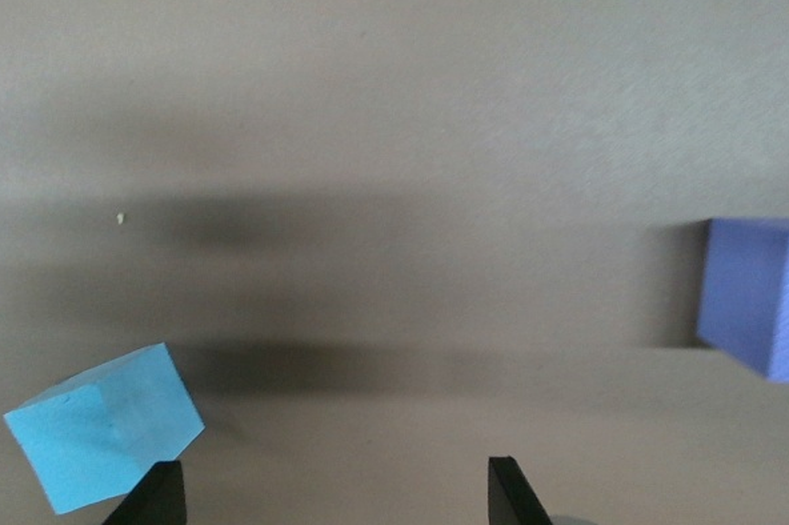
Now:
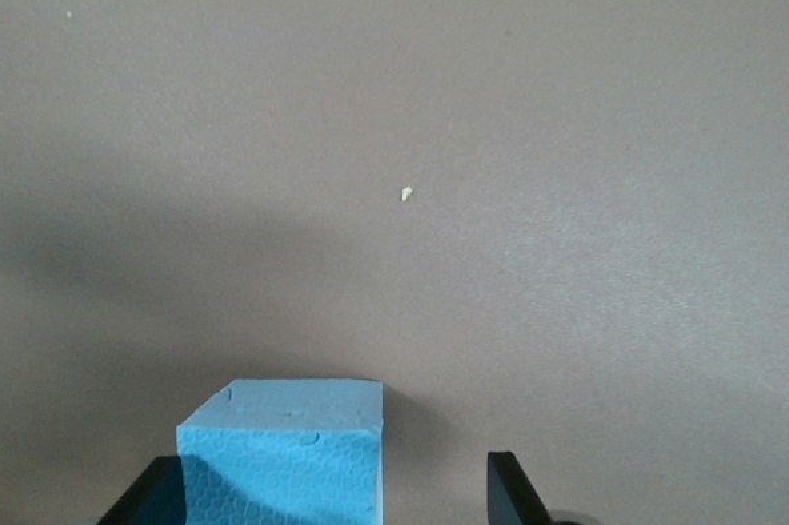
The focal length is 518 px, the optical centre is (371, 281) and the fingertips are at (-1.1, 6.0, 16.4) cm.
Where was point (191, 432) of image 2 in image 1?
[7, 414]
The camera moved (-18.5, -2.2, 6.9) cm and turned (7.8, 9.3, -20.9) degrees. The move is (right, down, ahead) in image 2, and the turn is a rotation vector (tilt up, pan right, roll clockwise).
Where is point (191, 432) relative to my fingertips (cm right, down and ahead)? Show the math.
Match in image 1: (7, 414)
Lens distortion: small
With the camera's turn undone = (7, 414) rotated by (-7.8, -9.3, 20.9) degrees = (-193, 333)
Parallax in x = -193 - 191 = -384 px
Pixels from centre = -193 - 371 = -564 px
Depth = (focal length · move right - pixels from centre · move ahead) / parallax = (518 · (-18.5) - (-564) · 6.9) / (-384) = (-9583 - (-3891.6)) / (-384) = -5691.4 / (-384) = 14.8 cm
Right of the camera = (x - centre x) · depth / focal length = (191 - 371) · 14.8 / 518 = -5.1 cm
Down from the camera = (y - centre y) · depth / focal length = (432 - 281) · 14.8 / 518 = 4.3 cm
From the fingertips = (right, down, depth) - fingertips = (-5.1, 4.3, 14.8) - (-1.1, 6.0, 16.4) = (-4.0, -1.7, -1.6) cm
Between the fingers? no
